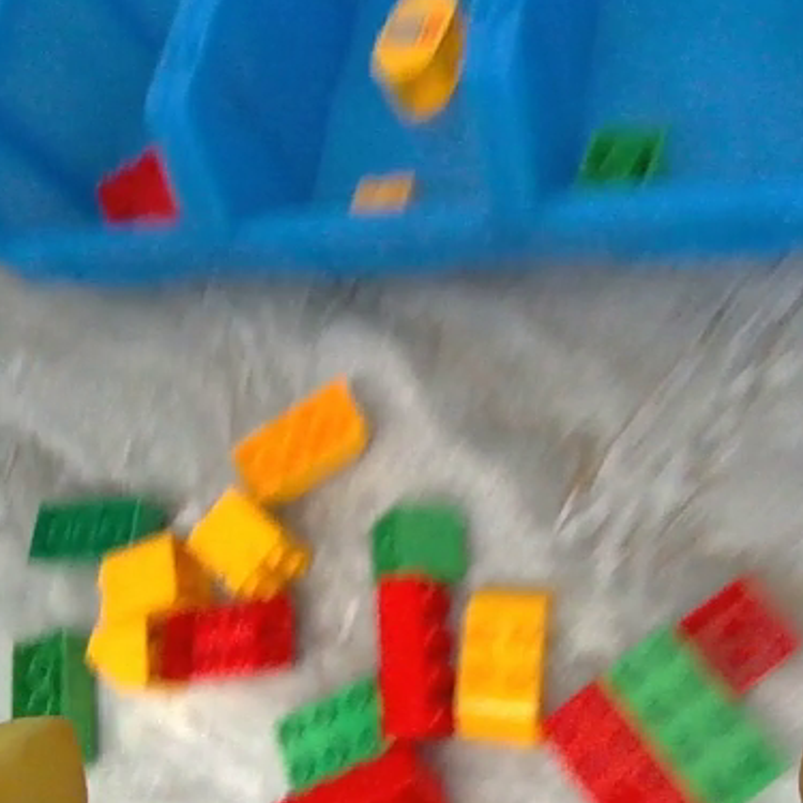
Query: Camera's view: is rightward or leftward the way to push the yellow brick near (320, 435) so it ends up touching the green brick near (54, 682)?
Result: leftward
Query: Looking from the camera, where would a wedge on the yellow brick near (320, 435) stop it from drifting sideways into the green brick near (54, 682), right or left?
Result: left
